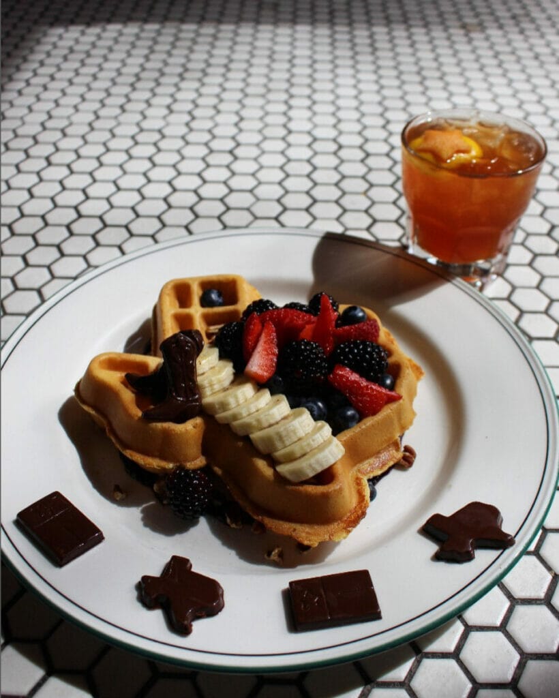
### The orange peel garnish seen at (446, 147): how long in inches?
1.6 inches.

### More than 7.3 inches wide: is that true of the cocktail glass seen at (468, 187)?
No.

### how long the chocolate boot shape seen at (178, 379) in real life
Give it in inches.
1.7 inches.

